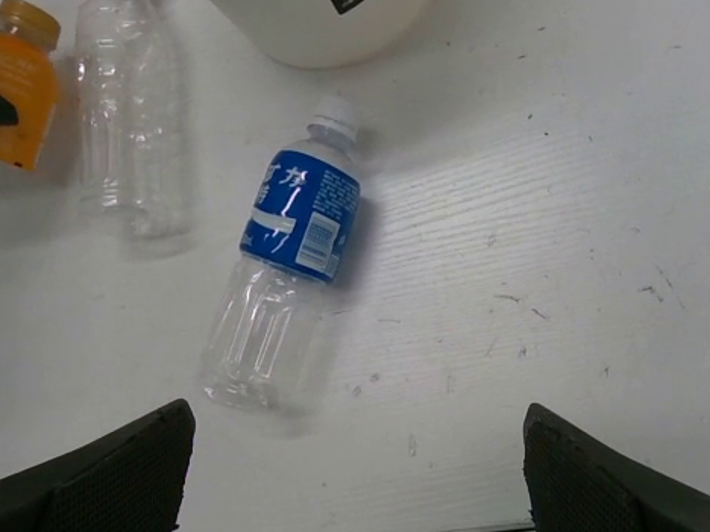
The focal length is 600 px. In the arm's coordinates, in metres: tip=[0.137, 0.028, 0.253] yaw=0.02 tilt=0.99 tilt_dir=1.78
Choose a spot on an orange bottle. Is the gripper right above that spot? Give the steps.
Orange bottle: at (11, 59)
Where the gripper would land: (475, 405)
Offset right in the image ≈ -0.318 m
Offset up in the image ≈ 0.241 m
Image right, in the arm's axes = (cos(yaw), sin(yaw)) = (cos(0.02), sin(0.02)) = (1.000, 0.020)
Image up, in the arm's axes = (-sin(yaw), cos(yaw)) = (-0.020, 1.000)
Move = offset right × image right + offset up × image up = -0.318 × (1.000, 0.020) + 0.241 × (-0.020, 1.000) = (-0.323, 0.235) m
Goal = tip + move = (0.137, 0.028) + (-0.323, 0.235) = (-0.186, 0.263) m
Distance to move = √((-0.323)² + 0.235²) = 0.399 m
Lined up (within 0.02 m)? 0.399 ≥ 0.02, so no
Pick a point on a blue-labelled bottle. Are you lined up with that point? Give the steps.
Blue-labelled bottle: at (298, 228)
Where the gripper would land: (475, 405)
Offset right in the image ≈ -0.099 m
Offset up in the image ≈ 0.106 m
Image right, in the arm's axes = (cos(yaw), sin(yaw)) = (cos(0.02), sin(0.02)) = (1.000, 0.020)
Image up, in the arm's axes = (-sin(yaw), cos(yaw)) = (-0.020, 1.000)
Move = offset right × image right + offset up × image up = -0.099 × (1.000, 0.020) + 0.106 × (-0.020, 1.000) = (-0.101, 0.104) m
Goal = tip + move = (0.137, 0.028) + (-0.101, 0.104) = (0.036, 0.132) m
Distance to move = √((-0.101)² + 0.104²) = 0.145 m
Lined up (within 0.02 m)? 0.145 ≥ 0.02, so no
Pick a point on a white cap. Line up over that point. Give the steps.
White cap: at (336, 114)
Where the gripper would land: (475, 405)
Offset right in the image ≈ -0.081 m
Offset up in the image ≈ 0.184 m
Image right, in the arm's axes = (cos(yaw), sin(yaw)) = (cos(0.02), sin(0.02)) = (1.000, 0.020)
Image up, in the arm's axes = (-sin(yaw), cos(yaw)) = (-0.020, 1.000)
Move = offset right × image right + offset up × image up = -0.081 × (1.000, 0.020) + 0.184 × (-0.020, 1.000) = (-0.085, 0.182) m
Goal = tip + move = (0.137, 0.028) + (-0.085, 0.182) = (0.052, 0.210) m
Distance to move = √((-0.085)² + 0.182²) = 0.201 m
Already lined up (within 0.02 m)? 0.201 ≥ 0.02, so no
